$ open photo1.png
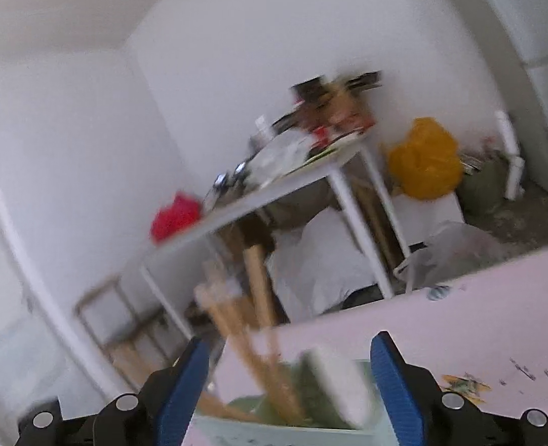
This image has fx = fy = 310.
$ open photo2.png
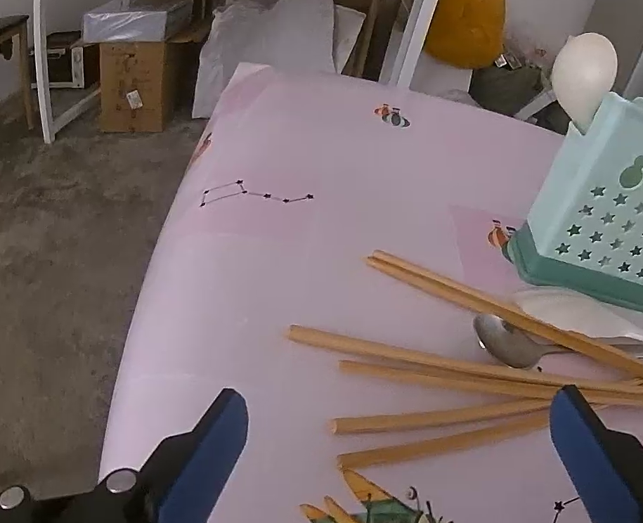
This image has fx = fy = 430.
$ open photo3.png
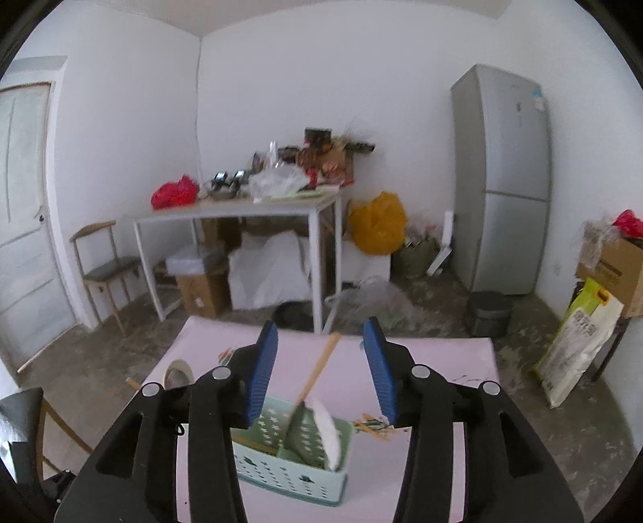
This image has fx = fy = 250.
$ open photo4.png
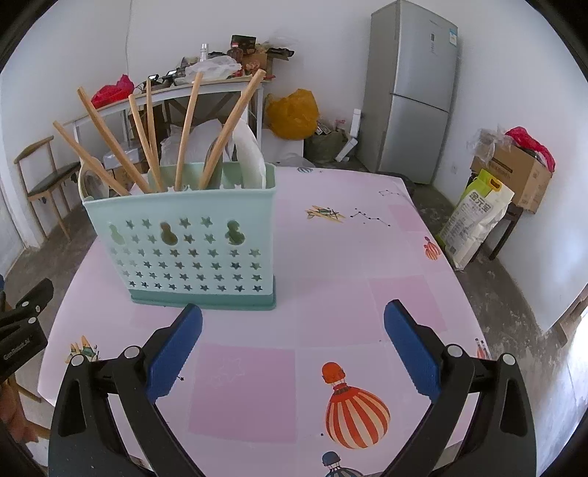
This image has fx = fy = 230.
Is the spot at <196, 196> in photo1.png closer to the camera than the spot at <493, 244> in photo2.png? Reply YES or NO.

NO

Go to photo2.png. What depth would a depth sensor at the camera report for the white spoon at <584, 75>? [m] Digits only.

0.20

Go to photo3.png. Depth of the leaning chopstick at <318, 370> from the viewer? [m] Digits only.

0.44

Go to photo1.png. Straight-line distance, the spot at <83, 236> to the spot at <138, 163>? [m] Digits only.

0.80

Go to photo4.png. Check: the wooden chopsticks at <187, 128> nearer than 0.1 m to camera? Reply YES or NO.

NO

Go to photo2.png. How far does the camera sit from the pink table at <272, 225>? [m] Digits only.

0.28

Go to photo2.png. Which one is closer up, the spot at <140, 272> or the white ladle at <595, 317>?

white ladle at <595, 317>

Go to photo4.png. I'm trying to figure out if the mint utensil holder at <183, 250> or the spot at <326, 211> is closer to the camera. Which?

mint utensil holder at <183, 250>

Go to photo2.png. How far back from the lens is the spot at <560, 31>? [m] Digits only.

1.74

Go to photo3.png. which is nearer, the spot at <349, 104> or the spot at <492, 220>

spot at <492, 220>

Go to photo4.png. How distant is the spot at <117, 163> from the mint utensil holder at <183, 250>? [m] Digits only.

1.39

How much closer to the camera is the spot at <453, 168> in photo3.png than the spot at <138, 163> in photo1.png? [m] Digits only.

0.61

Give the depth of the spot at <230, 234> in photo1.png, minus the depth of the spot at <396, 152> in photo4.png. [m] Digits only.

0.47

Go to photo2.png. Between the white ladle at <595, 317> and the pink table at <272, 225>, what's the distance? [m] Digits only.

0.23

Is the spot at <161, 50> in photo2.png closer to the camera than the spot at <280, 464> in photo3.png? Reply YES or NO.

NO

